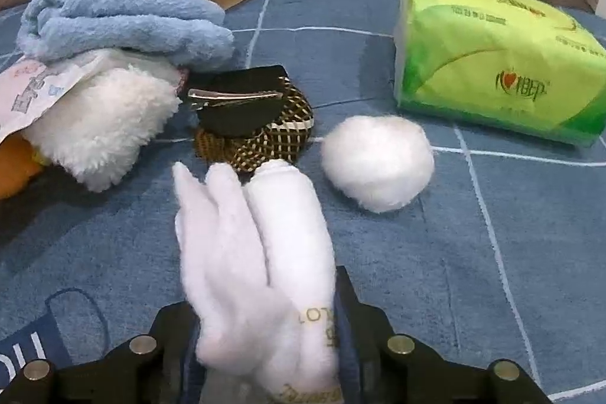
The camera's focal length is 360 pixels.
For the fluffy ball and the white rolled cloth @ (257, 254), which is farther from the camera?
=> the fluffy ball
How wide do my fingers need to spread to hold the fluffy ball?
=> 1.6 inches
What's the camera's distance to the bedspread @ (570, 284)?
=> 4.5 inches
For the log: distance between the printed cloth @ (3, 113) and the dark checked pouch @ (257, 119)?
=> 4.3 inches
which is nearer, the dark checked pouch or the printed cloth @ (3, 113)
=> the printed cloth
